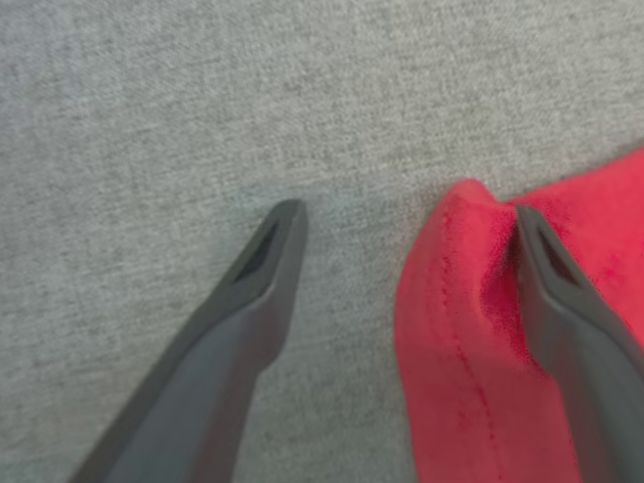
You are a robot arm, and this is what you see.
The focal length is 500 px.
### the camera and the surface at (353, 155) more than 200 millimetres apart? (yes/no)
No

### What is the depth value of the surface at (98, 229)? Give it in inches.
4.3 inches

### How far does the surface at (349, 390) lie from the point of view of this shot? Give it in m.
0.107 metres

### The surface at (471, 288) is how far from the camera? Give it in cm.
10.1 centimetres

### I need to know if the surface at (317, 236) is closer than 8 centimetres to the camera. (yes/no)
No

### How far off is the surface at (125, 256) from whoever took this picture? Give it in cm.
10.9 centimetres

